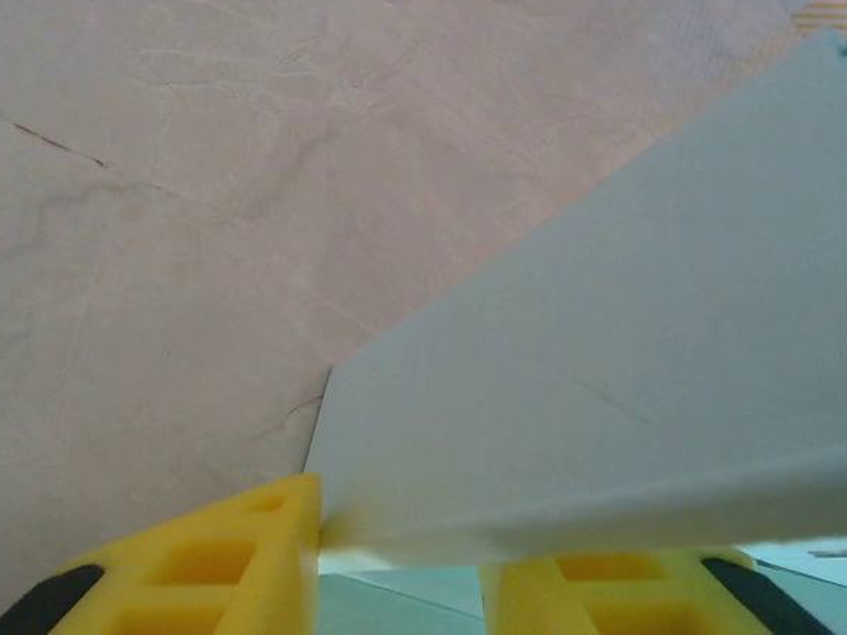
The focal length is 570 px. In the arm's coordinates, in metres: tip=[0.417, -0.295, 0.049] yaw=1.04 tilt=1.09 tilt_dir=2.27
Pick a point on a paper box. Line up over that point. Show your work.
Paper box: pixel (637, 375)
Going straight down, the gripper lands at: (400, 504)
Error right in the image ≈ -0.006 m (measured in the arm's xy plane; from this camera angle, the point appears right of the landing spot)
Error up in the image ≈ 0.003 m
Image right, in the arm's axes = (cos(yaw), sin(yaw)) = (cos(1.04), sin(1.04)) = (0.506, 0.862)
Image up, in the arm's axes = (-sin(yaw), cos(yaw)) = (-0.862, 0.506)
Move = error right × image right + error up × image up = -0.006 × (0.506, 0.862) + 0.003 × (-0.862, 0.506) = (-0.006, -0.004) m
Target = tip + move = (0.417, -0.295) + (-0.006, -0.004) = (0.411, -0.299) m
Distance to move = √((-0.006)² + (-0.004)²) = 0.007 m
Lined up already (within 0.02 m)? 0.007 < 0.02, so yes
